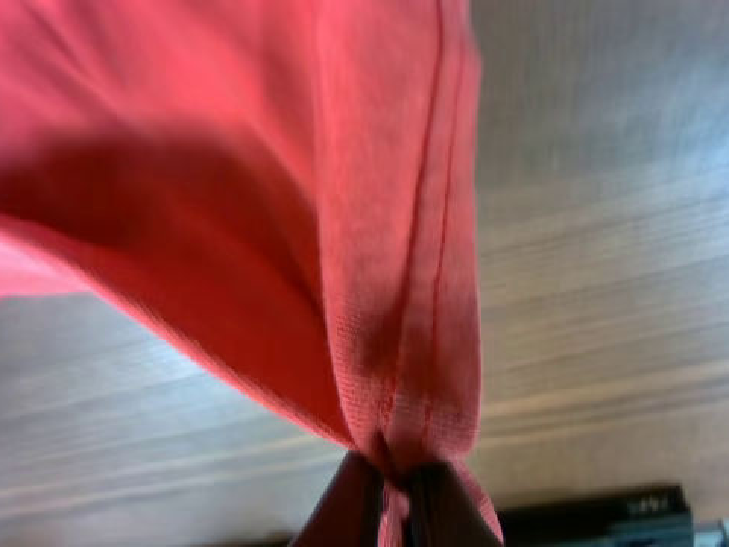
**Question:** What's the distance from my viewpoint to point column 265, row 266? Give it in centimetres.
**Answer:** Maybe 20.7 cm.

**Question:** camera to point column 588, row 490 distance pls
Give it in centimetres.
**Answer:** About 31.1 cm.

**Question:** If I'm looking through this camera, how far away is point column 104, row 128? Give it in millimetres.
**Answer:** Its depth is about 184 mm.

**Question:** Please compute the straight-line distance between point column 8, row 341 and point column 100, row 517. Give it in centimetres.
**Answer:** Just about 19.6 cm.

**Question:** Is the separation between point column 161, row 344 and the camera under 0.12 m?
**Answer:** no

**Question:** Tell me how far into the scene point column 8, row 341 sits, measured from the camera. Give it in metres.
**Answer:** It's about 0.268 m away.

